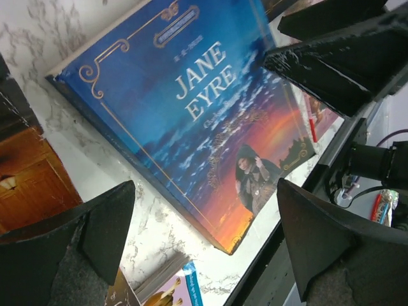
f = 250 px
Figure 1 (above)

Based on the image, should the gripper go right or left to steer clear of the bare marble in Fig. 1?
right
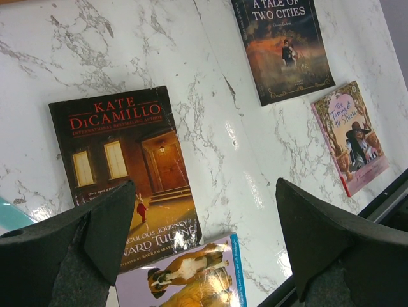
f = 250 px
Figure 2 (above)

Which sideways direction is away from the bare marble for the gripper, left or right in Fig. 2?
right
